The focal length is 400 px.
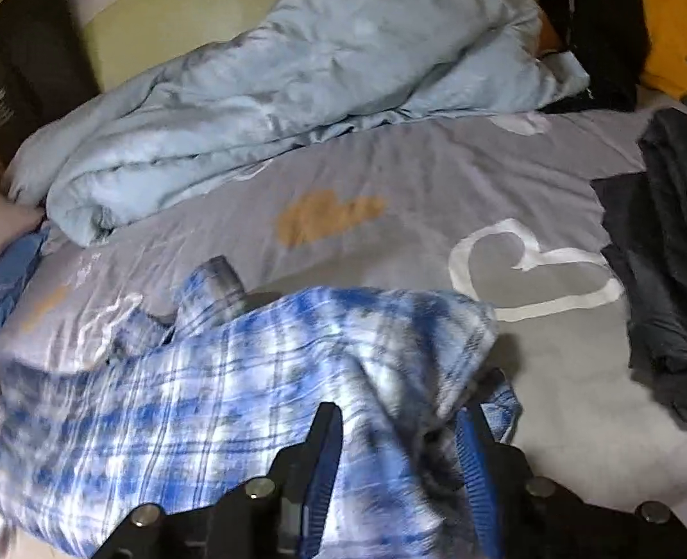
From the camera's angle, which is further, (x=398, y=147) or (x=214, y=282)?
(x=398, y=147)

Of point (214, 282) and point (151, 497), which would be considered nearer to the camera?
point (151, 497)

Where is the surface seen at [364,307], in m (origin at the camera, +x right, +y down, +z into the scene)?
(0.009, 0.013, 0.181)

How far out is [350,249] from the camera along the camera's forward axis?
36.2cm

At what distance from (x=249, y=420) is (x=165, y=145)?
1.938 feet

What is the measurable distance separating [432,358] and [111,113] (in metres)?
0.881

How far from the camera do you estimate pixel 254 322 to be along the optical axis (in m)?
0.231

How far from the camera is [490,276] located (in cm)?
26.8

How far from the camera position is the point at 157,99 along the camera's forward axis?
0.706 meters

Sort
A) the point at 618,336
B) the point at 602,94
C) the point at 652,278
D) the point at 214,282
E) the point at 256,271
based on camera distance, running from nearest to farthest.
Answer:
the point at 652,278
the point at 618,336
the point at 214,282
the point at 256,271
the point at 602,94

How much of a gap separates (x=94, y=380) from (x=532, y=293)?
35.3 centimetres

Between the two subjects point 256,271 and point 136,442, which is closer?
point 136,442

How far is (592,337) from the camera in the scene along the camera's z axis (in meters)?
0.196

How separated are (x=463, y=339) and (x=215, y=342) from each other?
0.499 feet

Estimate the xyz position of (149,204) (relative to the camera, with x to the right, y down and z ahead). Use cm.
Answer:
(-36.4, -14.4, 66.5)

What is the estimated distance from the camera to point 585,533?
0.052 metres

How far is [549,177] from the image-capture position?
348mm

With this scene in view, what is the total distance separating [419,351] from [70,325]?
0.564 meters

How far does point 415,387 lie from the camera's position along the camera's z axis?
0.497 feet

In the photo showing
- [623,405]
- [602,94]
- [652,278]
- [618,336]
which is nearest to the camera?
[652,278]

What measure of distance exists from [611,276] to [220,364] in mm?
260

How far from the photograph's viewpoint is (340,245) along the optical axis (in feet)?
1.228

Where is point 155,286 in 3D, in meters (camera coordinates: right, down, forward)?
(-0.246, 0.005, 0.472)
